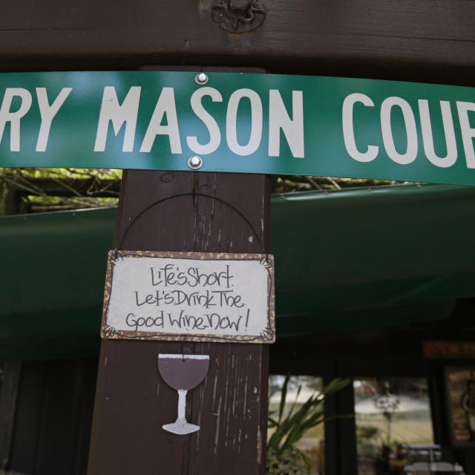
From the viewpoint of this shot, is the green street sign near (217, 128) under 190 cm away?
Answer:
yes
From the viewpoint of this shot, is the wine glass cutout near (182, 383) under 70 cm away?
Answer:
no
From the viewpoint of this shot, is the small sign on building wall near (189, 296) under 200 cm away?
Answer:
yes
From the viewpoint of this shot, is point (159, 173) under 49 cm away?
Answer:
no
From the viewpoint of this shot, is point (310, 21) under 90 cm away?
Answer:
no
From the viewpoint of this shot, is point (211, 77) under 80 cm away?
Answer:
no
